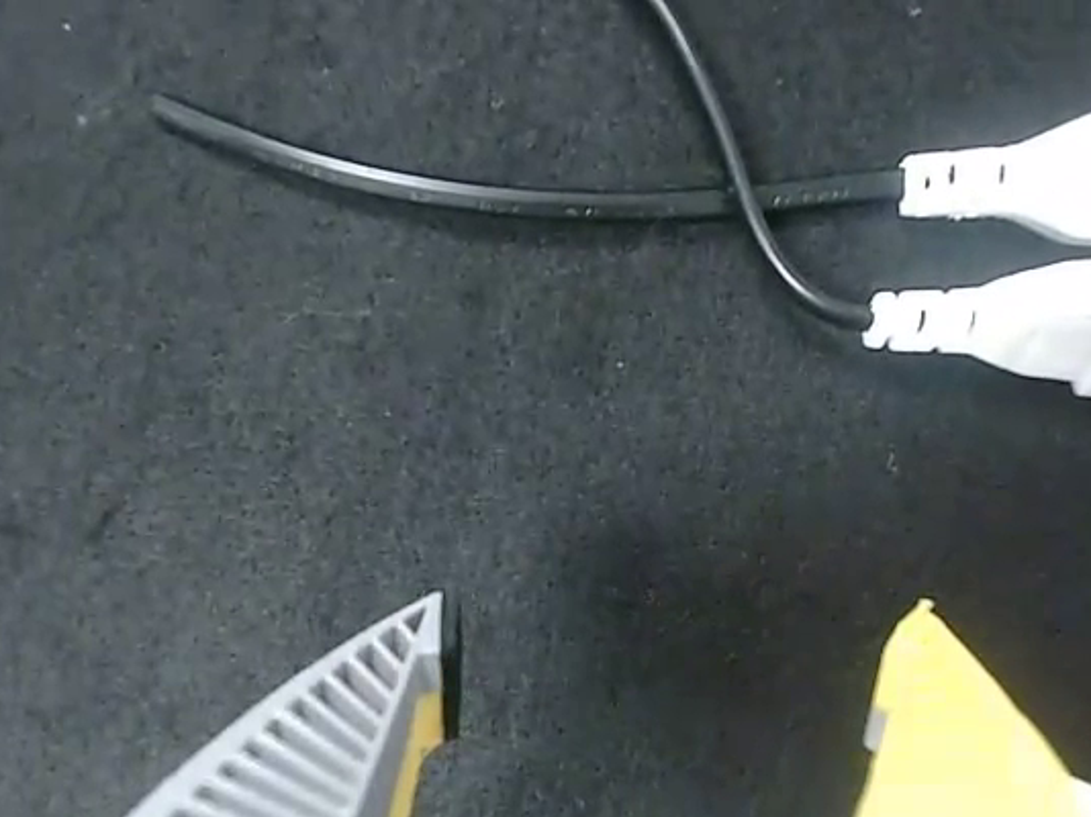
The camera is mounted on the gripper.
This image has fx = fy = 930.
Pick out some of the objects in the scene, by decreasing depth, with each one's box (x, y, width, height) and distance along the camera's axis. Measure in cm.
- black cable: [151, 96, 752, 125], 16.1 cm
- black cable: [648, 0, 224, 329], 14.8 cm

